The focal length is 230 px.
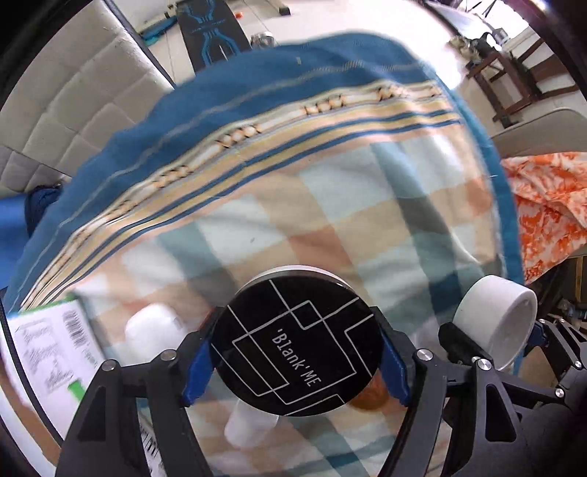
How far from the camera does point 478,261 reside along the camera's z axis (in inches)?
5.33

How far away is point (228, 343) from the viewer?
0.09 meters

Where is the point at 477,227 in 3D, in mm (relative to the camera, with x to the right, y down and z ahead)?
(142, -17, 131)

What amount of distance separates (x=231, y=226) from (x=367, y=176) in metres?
0.09

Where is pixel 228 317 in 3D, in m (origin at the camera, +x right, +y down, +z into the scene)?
(-0.026, 0.027, 0.084)

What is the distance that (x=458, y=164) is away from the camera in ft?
0.40

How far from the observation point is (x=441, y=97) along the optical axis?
0.12m

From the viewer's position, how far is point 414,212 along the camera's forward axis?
0.13 meters

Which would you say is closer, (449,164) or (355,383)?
(355,383)

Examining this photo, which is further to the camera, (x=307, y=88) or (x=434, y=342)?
(x=434, y=342)

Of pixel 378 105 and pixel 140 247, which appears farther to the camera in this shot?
pixel 140 247

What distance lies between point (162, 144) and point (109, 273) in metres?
0.11

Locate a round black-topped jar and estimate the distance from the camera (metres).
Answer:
(295,345), 0.084 metres

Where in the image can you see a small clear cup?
(250,426)

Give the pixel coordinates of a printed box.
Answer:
(48,352)

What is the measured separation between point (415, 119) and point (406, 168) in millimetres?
38

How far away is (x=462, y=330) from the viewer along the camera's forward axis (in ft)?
0.33

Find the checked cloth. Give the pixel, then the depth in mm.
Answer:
[330,206], 133 mm

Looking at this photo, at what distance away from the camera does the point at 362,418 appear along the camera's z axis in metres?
0.15

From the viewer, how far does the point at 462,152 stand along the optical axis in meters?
0.12
